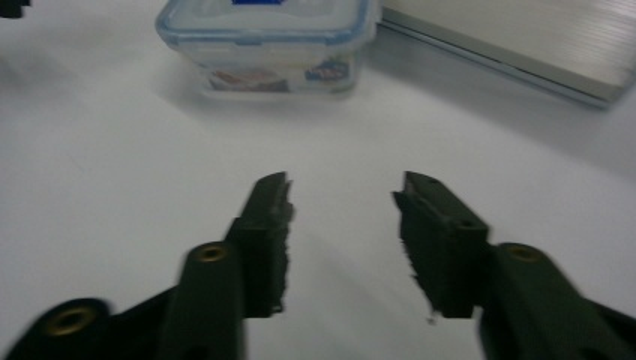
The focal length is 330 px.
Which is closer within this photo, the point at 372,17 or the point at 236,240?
the point at 236,240

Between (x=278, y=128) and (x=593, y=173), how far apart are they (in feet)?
0.562

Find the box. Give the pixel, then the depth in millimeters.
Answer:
(270, 41), 170 millimeters

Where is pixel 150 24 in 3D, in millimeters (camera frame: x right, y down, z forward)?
(-143, -133, 278)

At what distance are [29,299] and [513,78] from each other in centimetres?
29.6

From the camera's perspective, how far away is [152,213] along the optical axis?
17.7cm

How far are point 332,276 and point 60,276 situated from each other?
0.136 meters

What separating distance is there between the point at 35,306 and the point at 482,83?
0.900 feet

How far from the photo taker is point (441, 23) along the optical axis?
219 millimetres

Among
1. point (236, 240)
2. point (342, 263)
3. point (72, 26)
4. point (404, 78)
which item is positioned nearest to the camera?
point (236, 240)

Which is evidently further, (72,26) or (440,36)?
(72,26)

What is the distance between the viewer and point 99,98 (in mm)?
232

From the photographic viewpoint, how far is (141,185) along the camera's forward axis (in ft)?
0.618

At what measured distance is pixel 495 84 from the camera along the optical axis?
205mm

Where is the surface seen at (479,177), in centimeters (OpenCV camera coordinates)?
(8.5, -0.1, 17.0)

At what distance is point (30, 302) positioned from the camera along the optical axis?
15.7 centimetres

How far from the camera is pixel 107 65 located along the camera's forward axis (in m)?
0.253

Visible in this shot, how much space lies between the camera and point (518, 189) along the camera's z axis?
0.164 metres
